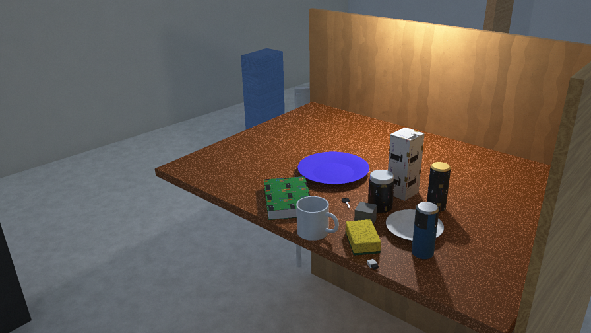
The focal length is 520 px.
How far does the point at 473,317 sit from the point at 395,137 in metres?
0.548

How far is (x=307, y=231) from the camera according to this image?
1.327m

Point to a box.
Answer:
(405, 161)

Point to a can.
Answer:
(425, 230)

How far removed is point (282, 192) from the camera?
1.500 meters

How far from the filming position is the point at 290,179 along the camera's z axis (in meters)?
1.571

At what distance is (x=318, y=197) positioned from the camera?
4.488 feet

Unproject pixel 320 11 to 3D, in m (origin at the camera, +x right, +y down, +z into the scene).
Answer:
(0.100, -0.611, 2.068)

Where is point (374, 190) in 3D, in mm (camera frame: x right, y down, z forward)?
(213, 65, 1416)

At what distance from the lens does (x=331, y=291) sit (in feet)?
8.410

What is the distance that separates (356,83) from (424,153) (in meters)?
0.456

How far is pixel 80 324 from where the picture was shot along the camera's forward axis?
2395mm

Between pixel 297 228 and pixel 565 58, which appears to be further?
pixel 565 58

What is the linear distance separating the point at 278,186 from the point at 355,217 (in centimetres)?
26.8

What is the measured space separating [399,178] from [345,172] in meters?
0.221

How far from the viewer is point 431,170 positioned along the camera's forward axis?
140.2cm

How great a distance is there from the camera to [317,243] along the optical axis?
1.323 metres

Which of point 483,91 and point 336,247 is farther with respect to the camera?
point 483,91

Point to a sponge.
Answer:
(363, 237)

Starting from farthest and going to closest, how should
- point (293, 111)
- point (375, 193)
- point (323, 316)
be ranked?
point (323, 316), point (293, 111), point (375, 193)
